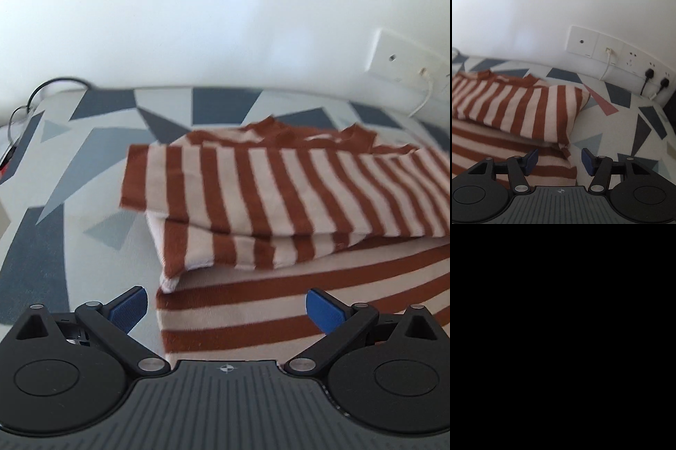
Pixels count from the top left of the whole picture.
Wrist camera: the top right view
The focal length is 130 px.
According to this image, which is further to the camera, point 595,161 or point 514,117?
point 514,117

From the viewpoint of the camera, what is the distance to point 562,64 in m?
0.414

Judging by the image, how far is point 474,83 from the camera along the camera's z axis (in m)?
0.263

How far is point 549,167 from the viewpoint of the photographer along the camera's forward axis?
0.546 ft

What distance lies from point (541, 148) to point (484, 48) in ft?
1.516

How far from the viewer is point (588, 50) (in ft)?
1.224

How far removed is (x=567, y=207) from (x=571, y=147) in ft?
0.538

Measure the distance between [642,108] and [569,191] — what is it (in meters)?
0.397

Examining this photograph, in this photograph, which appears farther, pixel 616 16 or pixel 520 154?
pixel 616 16

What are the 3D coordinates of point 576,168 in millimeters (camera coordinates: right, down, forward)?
(19, 82, 174)

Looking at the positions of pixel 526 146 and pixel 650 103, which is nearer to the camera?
pixel 526 146

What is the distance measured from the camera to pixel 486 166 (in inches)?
2.88

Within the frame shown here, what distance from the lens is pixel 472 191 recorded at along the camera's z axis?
4.3 cm

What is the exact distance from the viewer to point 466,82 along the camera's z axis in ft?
0.869

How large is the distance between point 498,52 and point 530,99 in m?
0.310

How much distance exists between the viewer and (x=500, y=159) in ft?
0.518

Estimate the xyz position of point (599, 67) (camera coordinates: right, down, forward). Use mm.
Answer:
(118, -150, 402)

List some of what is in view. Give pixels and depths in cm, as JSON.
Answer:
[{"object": "wall socket", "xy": [608, 58], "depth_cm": 36.9}]
